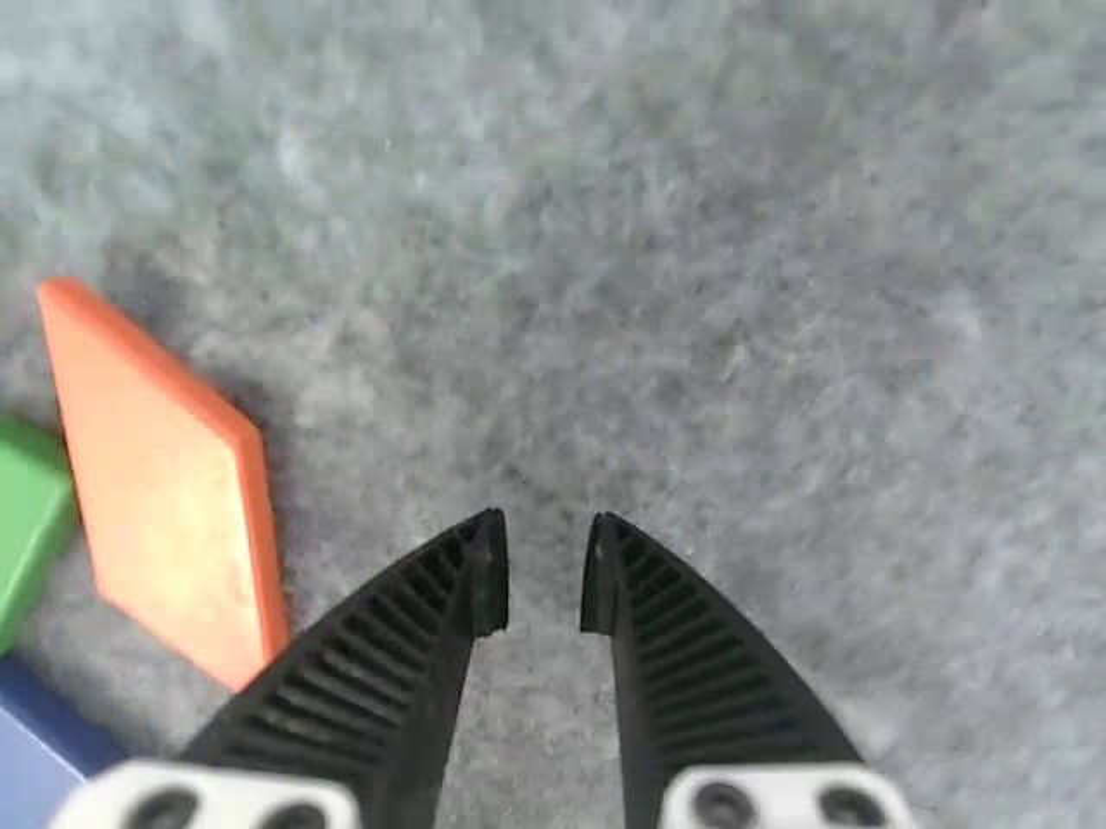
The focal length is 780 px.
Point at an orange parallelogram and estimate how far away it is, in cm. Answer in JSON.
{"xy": [165, 475], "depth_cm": 11.4}
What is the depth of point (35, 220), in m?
0.115
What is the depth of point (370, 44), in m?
0.109
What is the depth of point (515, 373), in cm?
12.1
